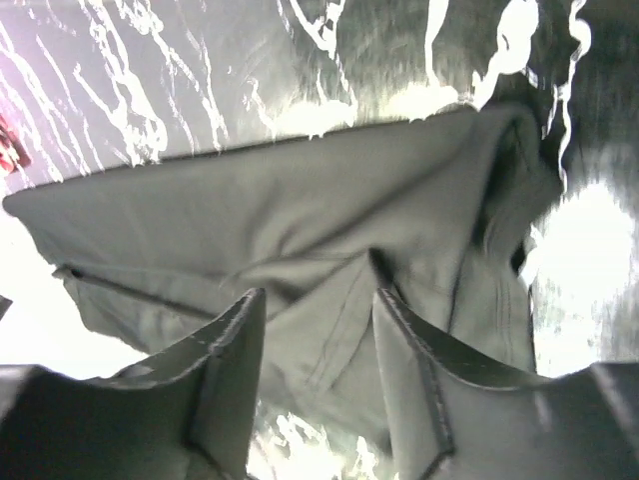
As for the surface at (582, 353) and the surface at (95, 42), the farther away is the surface at (95, 42).
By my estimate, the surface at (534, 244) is 15.6 centimetres from the camera.
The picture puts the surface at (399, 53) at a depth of 14.6 centimetres.
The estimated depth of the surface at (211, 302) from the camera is 34.1 centimetres.
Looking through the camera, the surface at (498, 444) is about 5.4 centimetres away.
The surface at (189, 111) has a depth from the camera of 22.7 centimetres.
